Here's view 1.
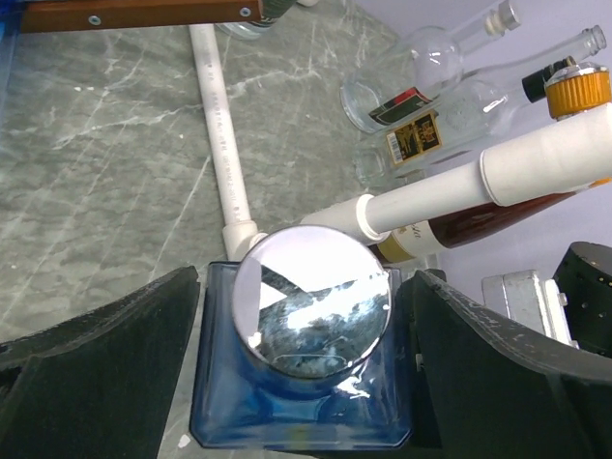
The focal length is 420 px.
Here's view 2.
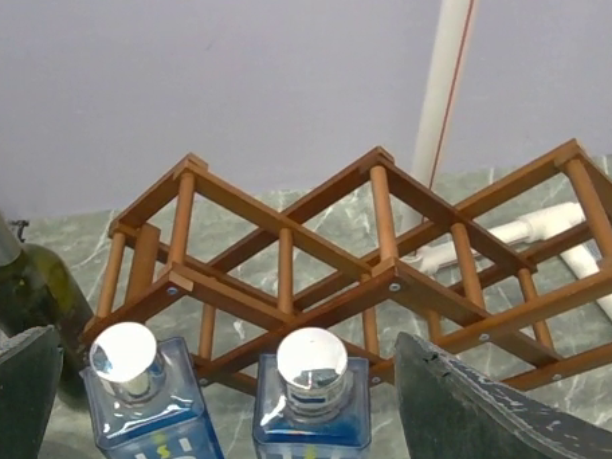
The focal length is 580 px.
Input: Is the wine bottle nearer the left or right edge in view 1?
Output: right
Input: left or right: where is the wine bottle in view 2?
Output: left
